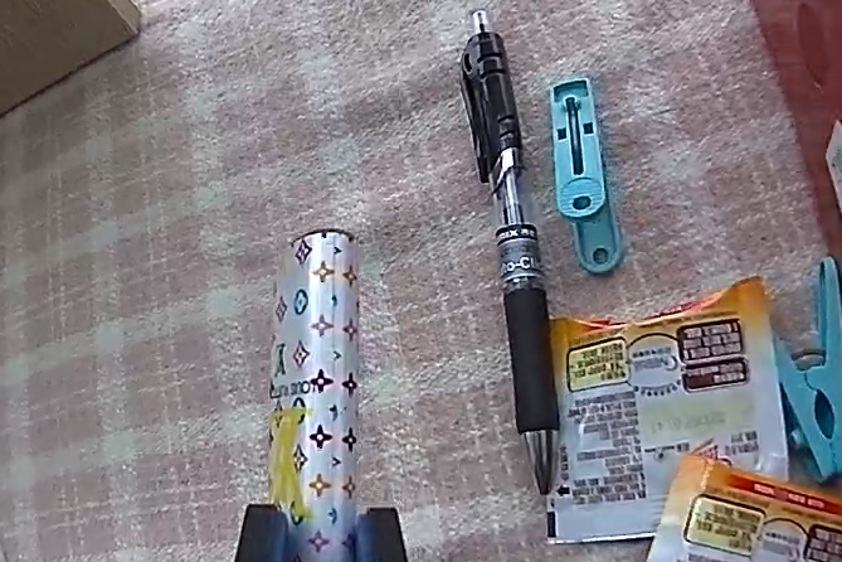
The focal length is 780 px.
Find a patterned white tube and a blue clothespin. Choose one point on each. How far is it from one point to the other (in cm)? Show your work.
Patterned white tube: at (315, 405), depth: about 12.0 cm
Blue clothespin: at (822, 381), depth: about 14.6 cm
Difference across the image: about 11.2 cm
Depth difference = 14.6 - 12.0 = 2.6 cm
Straight-line distance = sqrt(difference across the image^2 + depth difference^2) = sqrt(11.2^2 + 2.6^2) = 11.5 cm
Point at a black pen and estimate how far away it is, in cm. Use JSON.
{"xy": [509, 231], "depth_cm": 18.3}
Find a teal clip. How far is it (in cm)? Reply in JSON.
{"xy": [580, 173], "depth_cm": 17.8}
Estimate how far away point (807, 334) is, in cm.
15.2
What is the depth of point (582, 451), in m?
0.17
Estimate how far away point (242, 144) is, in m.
0.23
